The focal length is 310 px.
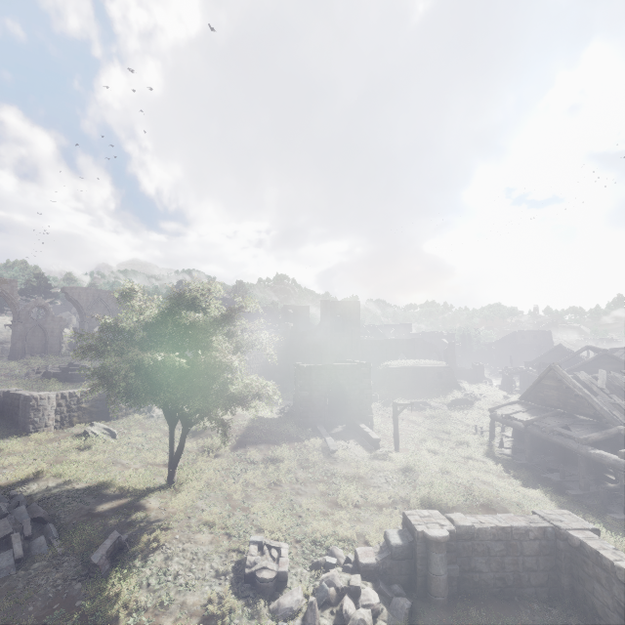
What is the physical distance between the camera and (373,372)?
4384 cm

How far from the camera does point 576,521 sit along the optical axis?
10.5 meters

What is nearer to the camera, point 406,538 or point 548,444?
point 406,538

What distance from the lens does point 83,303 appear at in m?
45.5

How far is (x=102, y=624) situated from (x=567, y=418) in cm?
2512

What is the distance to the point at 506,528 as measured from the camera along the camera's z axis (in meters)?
10.3

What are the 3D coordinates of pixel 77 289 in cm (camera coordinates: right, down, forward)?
(-3373, -330, 4488)

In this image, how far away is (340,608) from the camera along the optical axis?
8734 millimetres

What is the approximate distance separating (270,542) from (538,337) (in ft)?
275

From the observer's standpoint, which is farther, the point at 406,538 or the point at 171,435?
the point at 171,435

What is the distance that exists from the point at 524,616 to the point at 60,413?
83.4 feet

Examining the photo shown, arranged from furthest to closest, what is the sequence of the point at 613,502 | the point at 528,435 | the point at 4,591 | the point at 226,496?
1. the point at 528,435
2. the point at 613,502
3. the point at 226,496
4. the point at 4,591

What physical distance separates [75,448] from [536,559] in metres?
22.2

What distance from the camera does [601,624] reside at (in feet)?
29.3

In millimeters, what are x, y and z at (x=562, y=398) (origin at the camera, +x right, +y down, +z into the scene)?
(16845, 5812, 21016)

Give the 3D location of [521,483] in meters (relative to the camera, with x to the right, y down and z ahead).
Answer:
(12.08, 9.88, 18.02)

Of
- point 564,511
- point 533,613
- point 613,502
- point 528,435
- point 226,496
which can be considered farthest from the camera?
point 528,435

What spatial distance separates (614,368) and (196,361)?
3955 centimetres

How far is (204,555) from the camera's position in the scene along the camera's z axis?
10562 millimetres

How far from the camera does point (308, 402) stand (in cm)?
2502

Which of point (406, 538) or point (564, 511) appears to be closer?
point (406, 538)

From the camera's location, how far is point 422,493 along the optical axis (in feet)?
50.0

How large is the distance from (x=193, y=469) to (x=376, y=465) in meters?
9.95
